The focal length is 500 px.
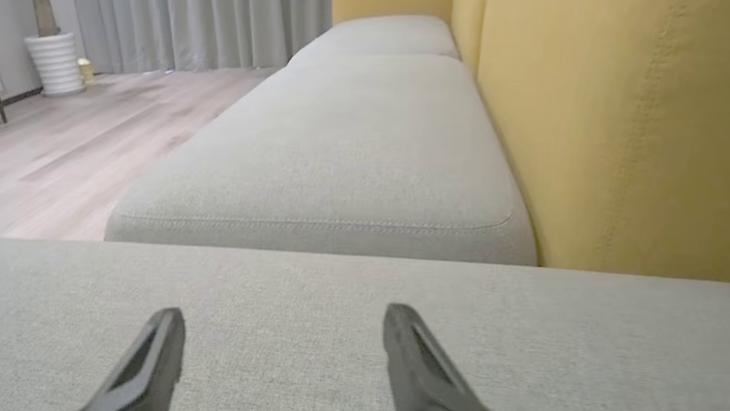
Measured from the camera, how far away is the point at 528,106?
799mm

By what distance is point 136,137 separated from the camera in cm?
217.1

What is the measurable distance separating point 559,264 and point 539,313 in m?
0.260

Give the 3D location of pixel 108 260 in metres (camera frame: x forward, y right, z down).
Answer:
(0.428, -0.239, 0.048)

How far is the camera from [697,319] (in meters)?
0.360

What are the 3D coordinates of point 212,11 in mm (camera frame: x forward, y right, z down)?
(3713, -1126, -1420)

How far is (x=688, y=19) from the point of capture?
450 millimetres

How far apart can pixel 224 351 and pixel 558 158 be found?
47.0 cm

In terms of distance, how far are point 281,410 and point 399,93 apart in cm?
85.3

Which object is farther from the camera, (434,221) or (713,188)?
(434,221)

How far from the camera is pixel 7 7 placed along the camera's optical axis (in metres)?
2.975

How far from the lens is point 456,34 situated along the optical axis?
84.61 inches

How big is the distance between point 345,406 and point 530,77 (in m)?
0.675

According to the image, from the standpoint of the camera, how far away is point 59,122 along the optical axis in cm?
250.8

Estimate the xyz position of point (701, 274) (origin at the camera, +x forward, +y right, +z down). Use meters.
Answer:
(0.510, 0.312, 0.067)

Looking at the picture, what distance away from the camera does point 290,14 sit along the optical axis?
12.109ft

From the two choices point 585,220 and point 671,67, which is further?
point 585,220

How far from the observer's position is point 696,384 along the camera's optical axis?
11.51 inches

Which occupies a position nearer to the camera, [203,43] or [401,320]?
[401,320]

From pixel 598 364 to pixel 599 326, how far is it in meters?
0.044

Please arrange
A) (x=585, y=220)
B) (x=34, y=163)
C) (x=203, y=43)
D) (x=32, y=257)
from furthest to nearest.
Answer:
(x=203, y=43), (x=34, y=163), (x=585, y=220), (x=32, y=257)

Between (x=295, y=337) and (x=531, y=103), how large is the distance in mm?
596

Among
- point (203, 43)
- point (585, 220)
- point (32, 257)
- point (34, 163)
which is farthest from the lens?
point (203, 43)
